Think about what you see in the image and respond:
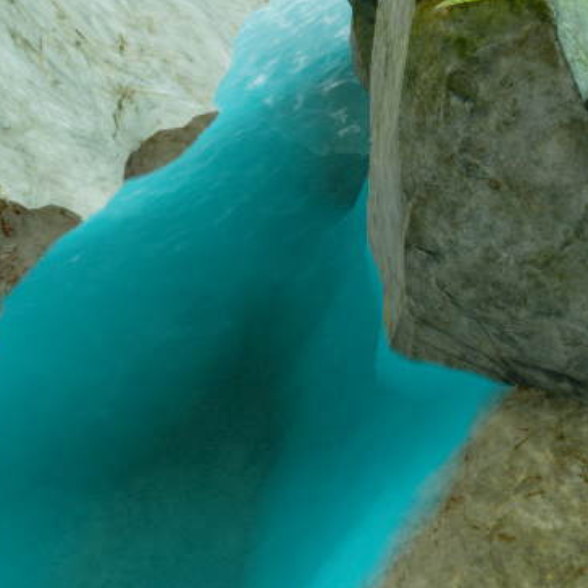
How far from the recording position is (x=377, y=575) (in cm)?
639

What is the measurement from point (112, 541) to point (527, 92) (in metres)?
13.8

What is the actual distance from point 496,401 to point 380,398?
3.51 metres

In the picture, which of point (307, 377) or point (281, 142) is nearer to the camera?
point (307, 377)

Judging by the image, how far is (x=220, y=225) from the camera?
17.3 m

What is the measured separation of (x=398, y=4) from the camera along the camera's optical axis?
656cm

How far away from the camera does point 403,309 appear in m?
7.61

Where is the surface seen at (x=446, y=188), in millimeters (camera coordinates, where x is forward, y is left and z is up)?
(5592, -1671, 1169)

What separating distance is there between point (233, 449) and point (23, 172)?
1104 cm

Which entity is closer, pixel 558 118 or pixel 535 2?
pixel 535 2

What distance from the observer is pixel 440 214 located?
19.2 ft

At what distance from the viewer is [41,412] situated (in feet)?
45.3

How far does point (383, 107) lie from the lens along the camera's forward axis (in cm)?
770

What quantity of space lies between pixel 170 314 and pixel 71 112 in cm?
839

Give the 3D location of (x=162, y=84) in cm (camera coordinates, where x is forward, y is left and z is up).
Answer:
(2001, 518, 829)

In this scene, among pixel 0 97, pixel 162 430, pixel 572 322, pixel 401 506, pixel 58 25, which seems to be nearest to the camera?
pixel 572 322

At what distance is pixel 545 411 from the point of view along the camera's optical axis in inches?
266

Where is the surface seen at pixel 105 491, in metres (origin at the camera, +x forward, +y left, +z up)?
(14.17, 5.04, -5.27)

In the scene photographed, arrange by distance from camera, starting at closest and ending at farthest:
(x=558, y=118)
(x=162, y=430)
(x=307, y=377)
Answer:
(x=558, y=118), (x=307, y=377), (x=162, y=430)

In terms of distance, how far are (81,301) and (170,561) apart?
24.7 feet

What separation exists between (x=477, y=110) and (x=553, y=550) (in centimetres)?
463

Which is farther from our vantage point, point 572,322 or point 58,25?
point 58,25

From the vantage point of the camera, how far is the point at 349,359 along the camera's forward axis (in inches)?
470
